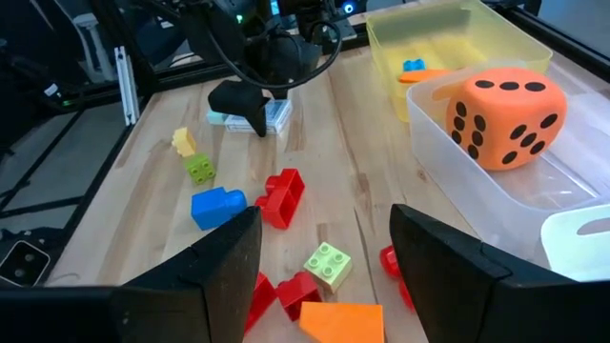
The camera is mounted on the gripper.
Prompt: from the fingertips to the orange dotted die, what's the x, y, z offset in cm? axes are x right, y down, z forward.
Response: (17.9, -7.5, 17.4)

